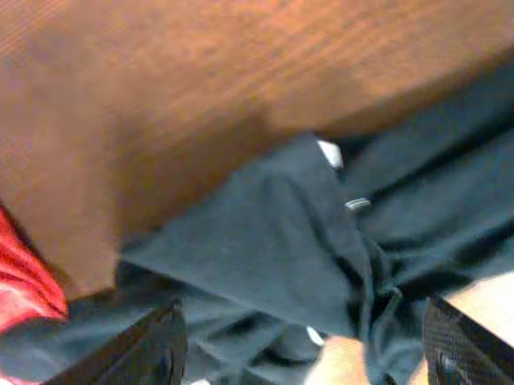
<question>Along the gripper's pointing direction, would the red cloth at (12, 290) lie beyond a 2.1 inches advance? Return a boolean.</question>
<answer>true</answer>
<question>Is the red cloth positioned to the left or right of the gripper in this frame?</question>
<answer>left</answer>
